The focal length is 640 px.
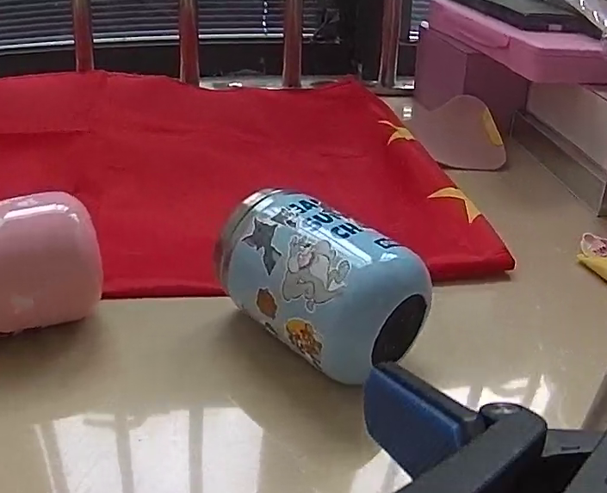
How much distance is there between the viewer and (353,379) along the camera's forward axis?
339mm

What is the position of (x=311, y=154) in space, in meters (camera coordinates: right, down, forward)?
(0.008, -0.086, 0.603)

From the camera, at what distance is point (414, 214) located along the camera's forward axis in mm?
521

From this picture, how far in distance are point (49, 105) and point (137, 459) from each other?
42.2 cm

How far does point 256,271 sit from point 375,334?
0.077m

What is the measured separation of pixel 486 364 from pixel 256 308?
0.484 feet

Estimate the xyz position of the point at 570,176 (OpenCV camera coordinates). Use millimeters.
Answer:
(276, -66, 614)

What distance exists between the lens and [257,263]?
35.2 centimetres

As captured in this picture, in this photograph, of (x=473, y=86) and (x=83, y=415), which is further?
(x=473, y=86)

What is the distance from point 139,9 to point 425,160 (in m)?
0.414

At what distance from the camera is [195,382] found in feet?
1.148

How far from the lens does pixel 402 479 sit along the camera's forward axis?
0.302 m

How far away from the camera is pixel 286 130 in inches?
25.56

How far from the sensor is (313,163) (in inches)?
23.16

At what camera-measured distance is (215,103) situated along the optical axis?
682 mm

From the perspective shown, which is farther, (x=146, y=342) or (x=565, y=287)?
(x=565, y=287)

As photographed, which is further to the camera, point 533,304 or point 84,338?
point 533,304

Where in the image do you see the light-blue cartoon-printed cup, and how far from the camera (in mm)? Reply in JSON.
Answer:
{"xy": [320, 284], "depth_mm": 326}
